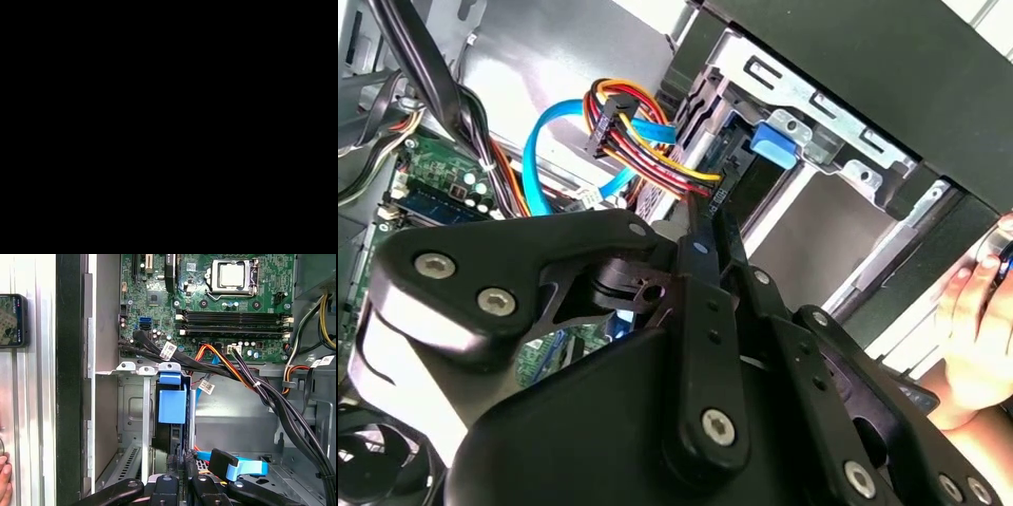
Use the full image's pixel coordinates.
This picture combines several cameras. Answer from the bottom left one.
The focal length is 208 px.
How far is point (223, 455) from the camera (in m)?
0.154
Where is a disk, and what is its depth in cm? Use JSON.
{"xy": [171, 404], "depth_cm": 16.3}
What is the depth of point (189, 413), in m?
0.174
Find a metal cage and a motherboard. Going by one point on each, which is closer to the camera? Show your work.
Metal cage: pixel (130, 367), depth: about 16.2 cm
Motherboard: pixel (231, 312), depth: about 28.9 cm
Depths: 16.2 < 28.9
Answer: metal cage
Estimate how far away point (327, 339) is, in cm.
26.4
